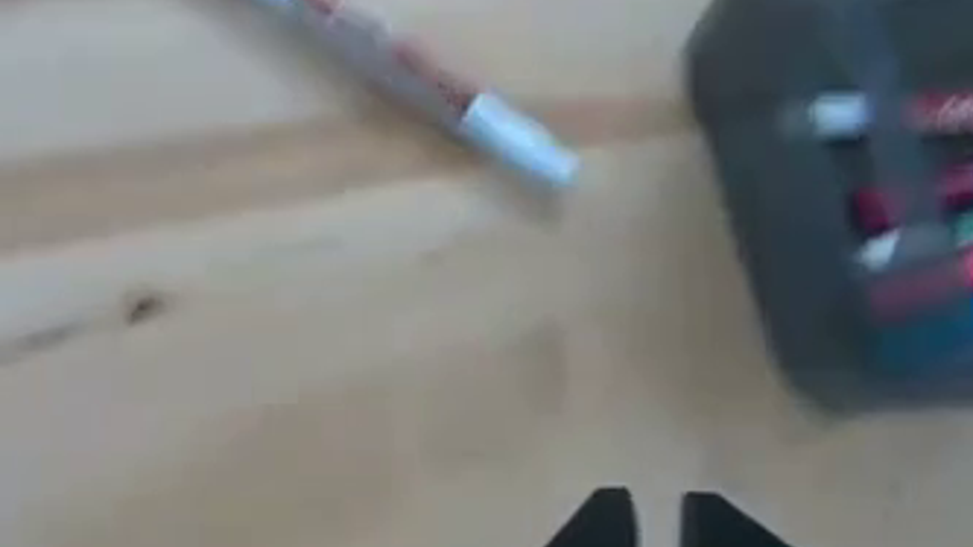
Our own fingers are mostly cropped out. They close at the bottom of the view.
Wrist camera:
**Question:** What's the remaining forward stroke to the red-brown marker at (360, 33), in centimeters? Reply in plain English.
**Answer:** In the gripper's forward direction, the gap from the tips to the red-brown marker at (360, 33) measures 14.5 cm.

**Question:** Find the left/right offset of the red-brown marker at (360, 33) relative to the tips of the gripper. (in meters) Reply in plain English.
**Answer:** To line the gripper up with the red-brown marker at (360, 33), it needs to move 0.065 m to the left.

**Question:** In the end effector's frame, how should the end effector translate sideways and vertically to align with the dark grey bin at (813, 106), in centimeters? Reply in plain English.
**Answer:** Aligning the claw with the dark grey bin at (813, 106) in the tool frame takes 4.2 cm to the right and 4.0 cm up.

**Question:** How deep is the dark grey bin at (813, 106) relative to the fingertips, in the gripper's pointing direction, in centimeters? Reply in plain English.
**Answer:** The along-axis distance from the fingertips to the dark grey bin at (813, 106) works out to 12.9 cm.

